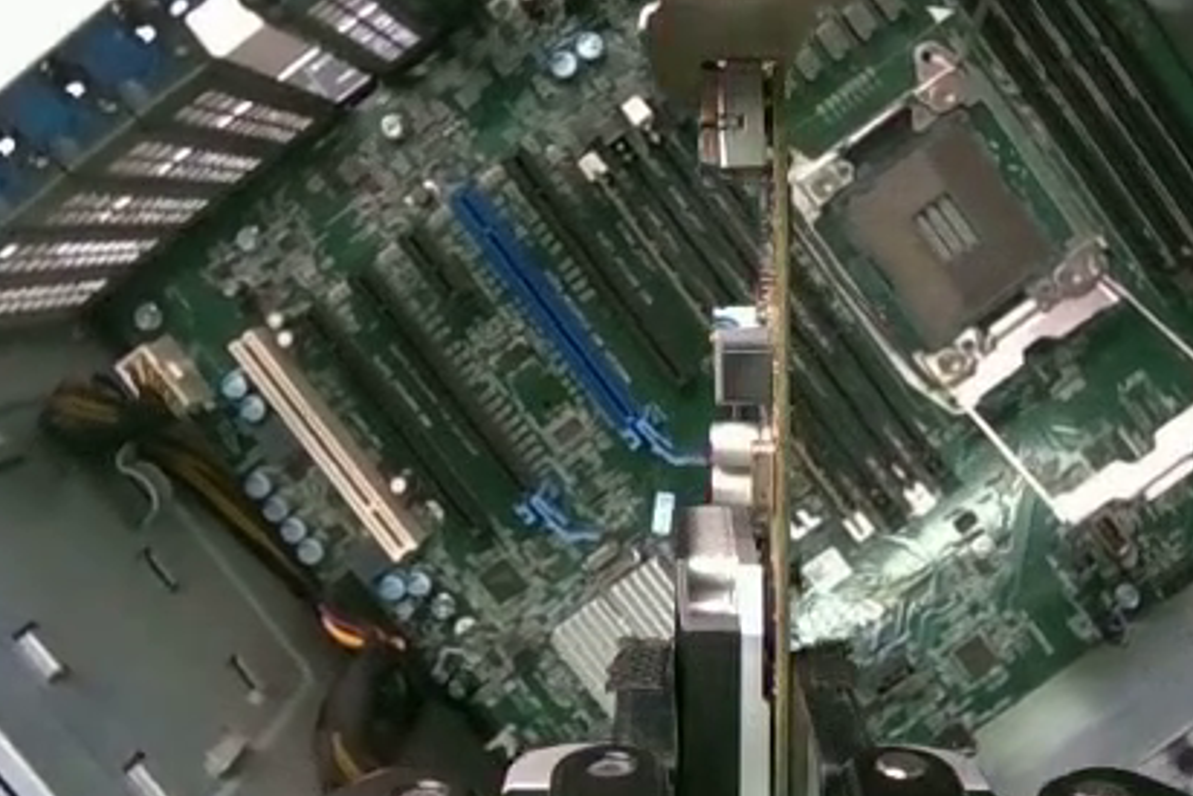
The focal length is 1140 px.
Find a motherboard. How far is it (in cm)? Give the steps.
Pixel: (447, 325)
Edge pixels: (383, 612), (1136, 0)
Span in the image = √((1136 - 383)² + (612 - 0)²) = 970 px
Real span ≈ 30.8 cm
Distance from the camera = focal length · real span / span in the image = 1140 · 30.8 / 970 = 36.2 cm
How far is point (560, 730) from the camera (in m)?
0.375
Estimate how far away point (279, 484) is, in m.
0.367
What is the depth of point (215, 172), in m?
0.327
